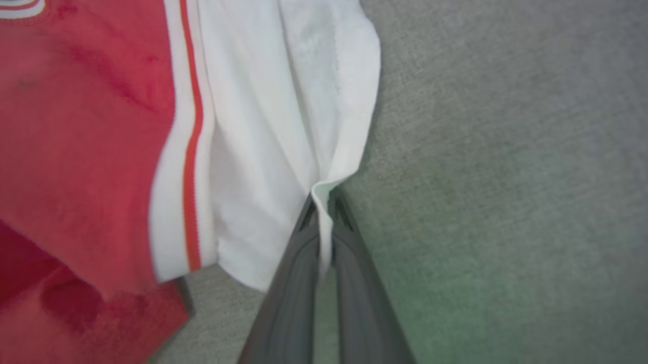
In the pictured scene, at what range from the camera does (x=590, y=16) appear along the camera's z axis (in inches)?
3.24

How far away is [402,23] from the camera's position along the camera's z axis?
0.097m

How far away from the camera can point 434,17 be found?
94mm
